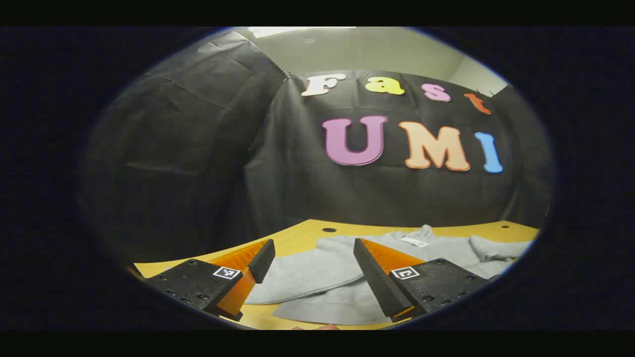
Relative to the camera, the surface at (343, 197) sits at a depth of 67.2 centimeters.
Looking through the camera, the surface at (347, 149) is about 66.6 centimeters away.
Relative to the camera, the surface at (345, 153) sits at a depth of 66.6 centimeters.
